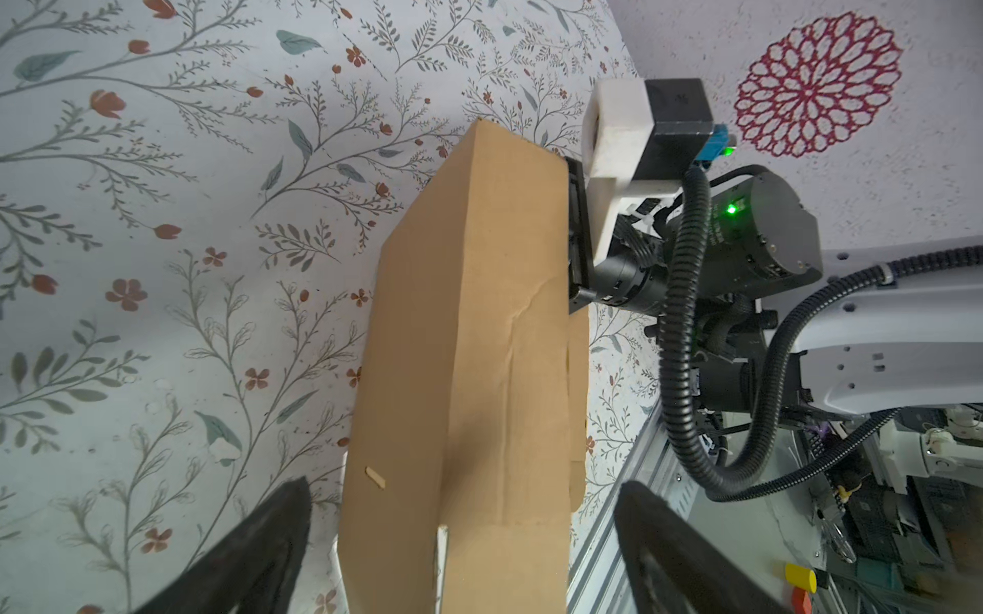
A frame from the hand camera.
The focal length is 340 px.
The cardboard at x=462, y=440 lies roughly 2cm from the fingertips.
